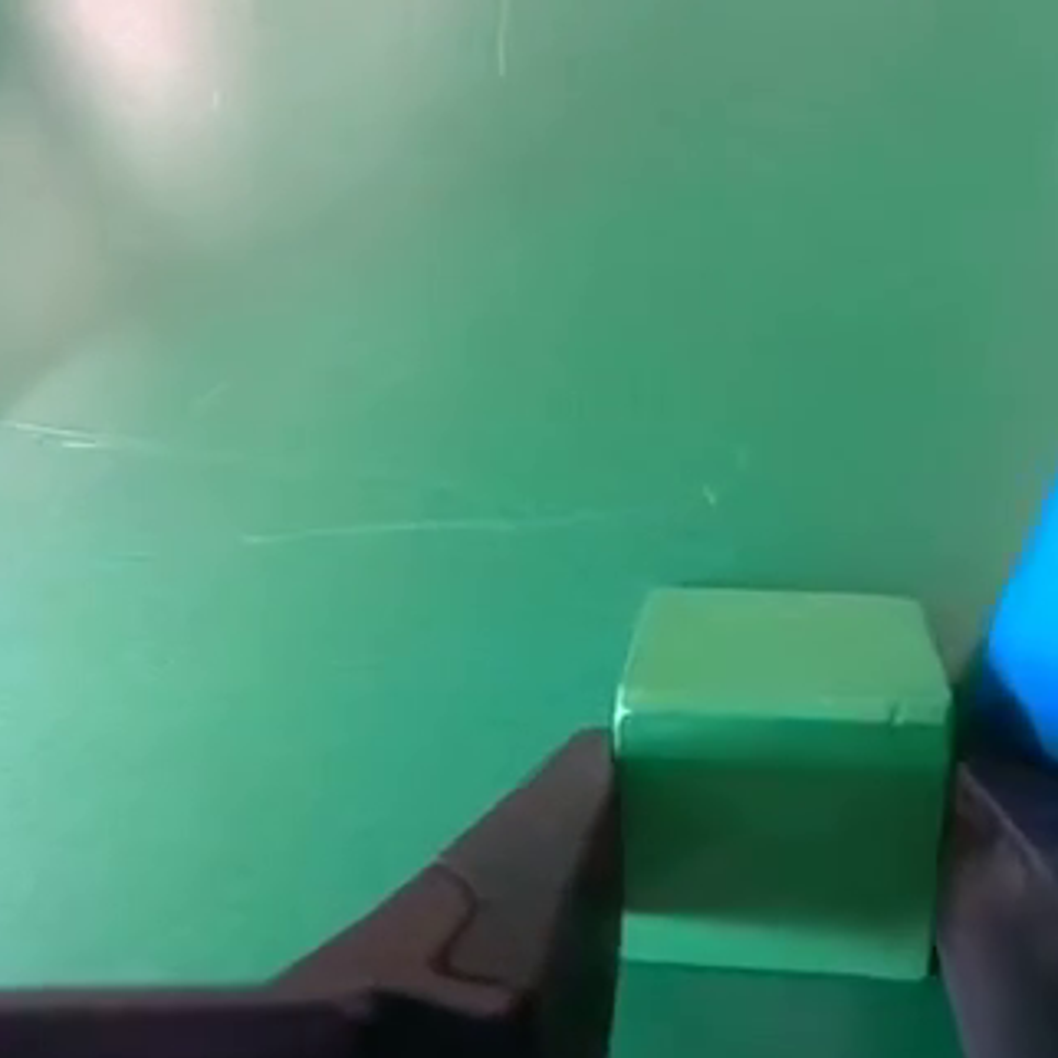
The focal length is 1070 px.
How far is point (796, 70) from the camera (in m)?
0.142
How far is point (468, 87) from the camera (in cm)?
14.7
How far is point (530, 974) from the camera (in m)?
0.062
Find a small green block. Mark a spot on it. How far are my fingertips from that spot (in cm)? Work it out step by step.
Where the fingertips would meet: at (779, 786), depth ~ 11.0 cm
Small green block: at (780, 773), depth ~ 9.1 cm
Forward = object depth - fingertip depth = 9.1 - 11.0 = -1.9 cm
Right of the fingertips ~ -0.2 cm
Down from the fingertips ~ -0.4 cm
Total distance = sqrt(forward**2 + right**2 + down**2) = sqrt((-1.9)**2 + (-0.2)**2 + (-0.4)**2) = 2.0 cm
